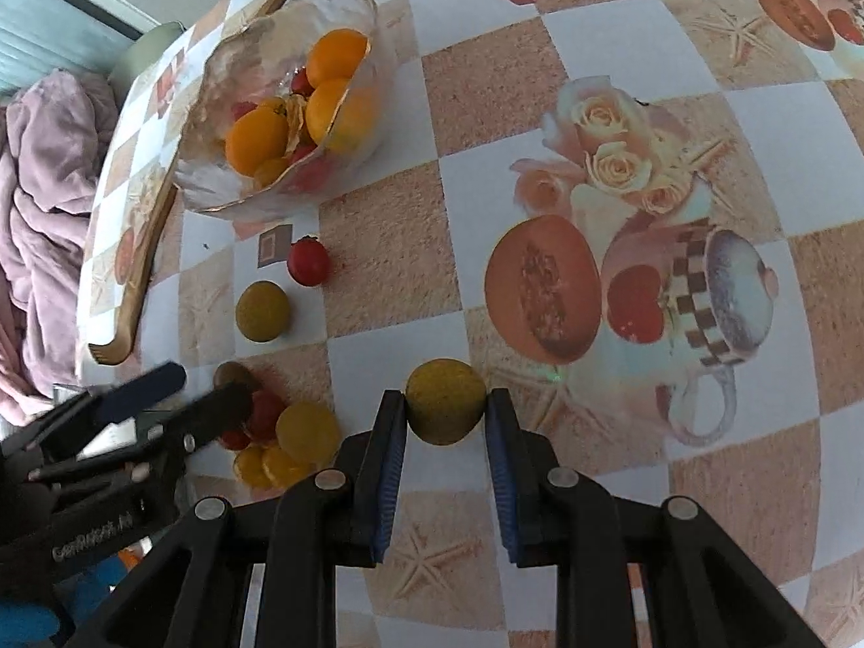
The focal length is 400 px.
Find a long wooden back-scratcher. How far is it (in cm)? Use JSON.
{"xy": [127, 317], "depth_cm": 24.4}
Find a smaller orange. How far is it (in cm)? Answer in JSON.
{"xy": [324, 101], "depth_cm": 14.9}
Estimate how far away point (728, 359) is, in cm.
11.0
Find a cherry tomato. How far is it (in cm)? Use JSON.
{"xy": [306, 261], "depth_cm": 16.3}
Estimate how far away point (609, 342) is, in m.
0.127
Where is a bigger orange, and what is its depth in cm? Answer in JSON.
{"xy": [335, 57], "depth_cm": 15.4}
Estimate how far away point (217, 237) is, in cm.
21.6
